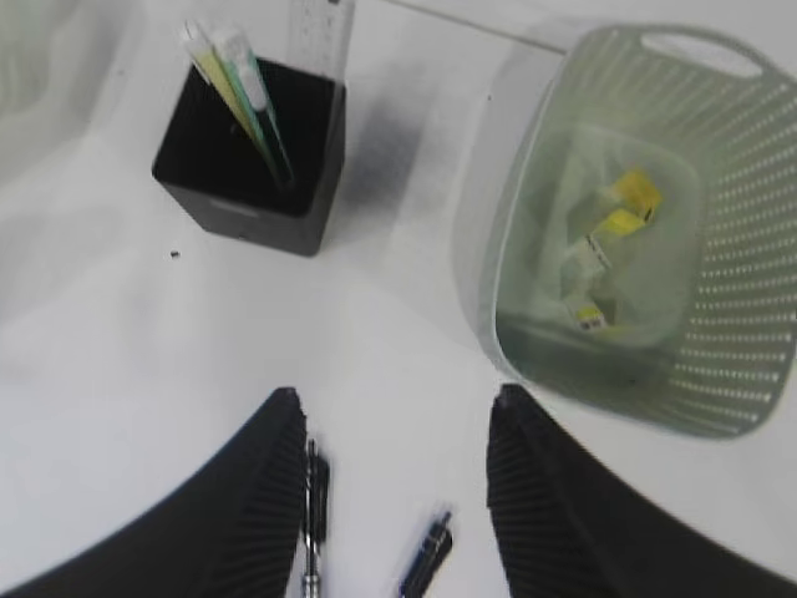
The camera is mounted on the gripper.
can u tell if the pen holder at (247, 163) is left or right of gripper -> Left.
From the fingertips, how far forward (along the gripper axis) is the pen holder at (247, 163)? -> 18.9 centimetres.
